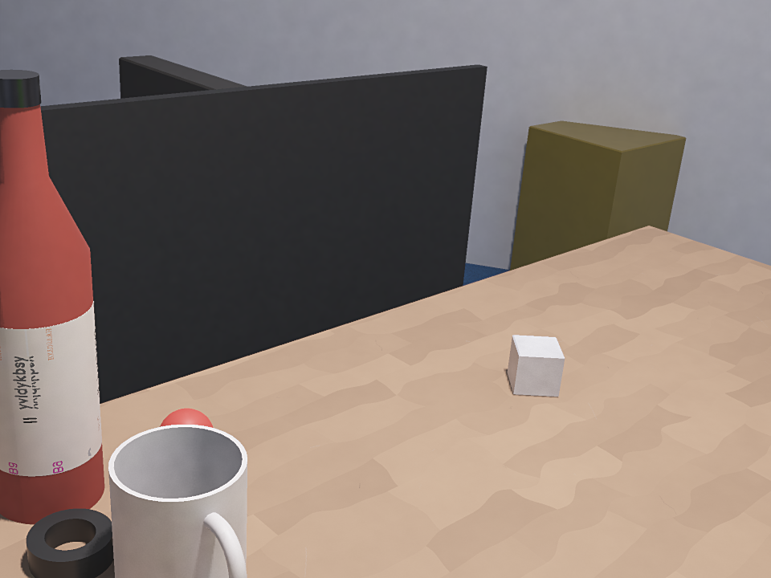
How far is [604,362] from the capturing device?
0.919 metres

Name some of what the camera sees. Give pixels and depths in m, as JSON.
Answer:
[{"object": "bottle", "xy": [42, 327], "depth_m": 0.576}, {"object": "block", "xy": [535, 366], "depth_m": 0.832}]

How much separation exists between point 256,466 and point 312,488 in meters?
0.052

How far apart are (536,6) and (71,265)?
2.945 meters

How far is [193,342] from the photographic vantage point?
127.7 cm

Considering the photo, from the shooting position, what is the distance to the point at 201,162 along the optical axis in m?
1.186

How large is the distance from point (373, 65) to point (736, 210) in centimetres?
144.8

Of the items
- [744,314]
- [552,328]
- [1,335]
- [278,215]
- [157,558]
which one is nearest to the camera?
[157,558]

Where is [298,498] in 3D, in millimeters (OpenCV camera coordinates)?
(-65, 156, 678)

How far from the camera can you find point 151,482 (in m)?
0.594

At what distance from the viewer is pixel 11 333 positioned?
57.3 cm

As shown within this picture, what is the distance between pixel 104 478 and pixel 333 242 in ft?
2.480

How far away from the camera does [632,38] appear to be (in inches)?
126.30

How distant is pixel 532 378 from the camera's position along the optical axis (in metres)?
0.837

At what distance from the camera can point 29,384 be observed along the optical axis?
1.930 ft

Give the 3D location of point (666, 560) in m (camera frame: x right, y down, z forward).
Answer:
(0.198, 0.191, 0.642)

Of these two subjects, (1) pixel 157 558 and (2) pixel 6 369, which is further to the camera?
(2) pixel 6 369

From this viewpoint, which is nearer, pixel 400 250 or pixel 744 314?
pixel 744 314
